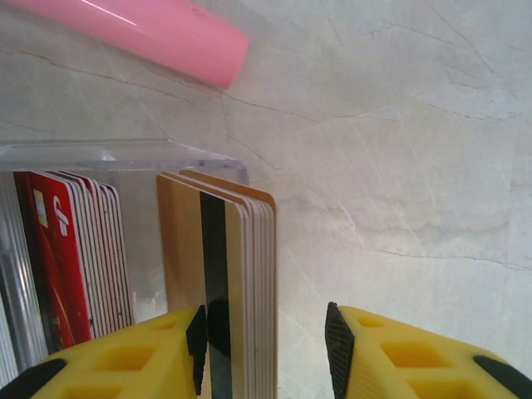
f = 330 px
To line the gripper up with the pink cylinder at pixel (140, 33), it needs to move 4.2 centimeters to the left.
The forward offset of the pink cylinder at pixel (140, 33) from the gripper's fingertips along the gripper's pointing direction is 5.3 centimeters.
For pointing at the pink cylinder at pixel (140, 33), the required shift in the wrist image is up.
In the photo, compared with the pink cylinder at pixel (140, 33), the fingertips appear lower.
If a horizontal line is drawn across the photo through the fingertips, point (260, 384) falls below it.
